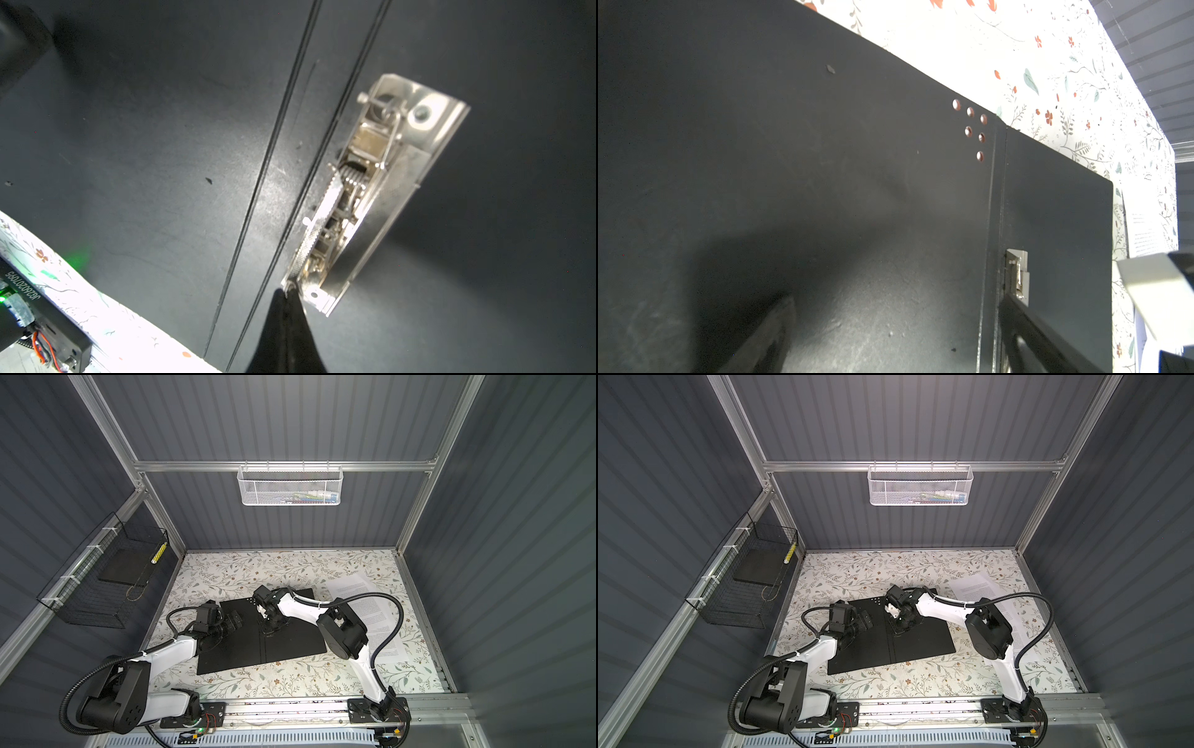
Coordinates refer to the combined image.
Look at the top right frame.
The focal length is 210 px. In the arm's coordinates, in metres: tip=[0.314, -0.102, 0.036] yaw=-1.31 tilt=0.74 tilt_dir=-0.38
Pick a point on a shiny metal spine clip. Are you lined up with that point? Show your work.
Shiny metal spine clip: pixel (1017, 274)
Spot straight below the gripper: (869, 284)
Error right in the image ≈ 0.133 m
Error up in the image ≈ -0.012 m (measured in the arm's xy plane; from this camera angle, the point appears above the landing spot)
Image right, in the arm's axes = (cos(yaw), sin(yaw)) = (cos(-1.31), sin(-1.31)) = (0.258, -0.966)
Image up, in the arm's axes = (-sin(yaw), cos(yaw)) = (0.966, 0.258)
Move = error right * image right + error up * image up = 0.133 * (0.258, -0.966) + (-0.012) * (0.966, 0.258) = (0.023, -0.132) m
New position = tip + move = (0.314, -0.102) + (0.023, -0.132) = (0.337, -0.234) m
Distance to move = sqrt(0.023^2 + (-0.132)^2) = 0.134 m
Lined up (within 0.02 m)? 0.134 >= 0.02, so no
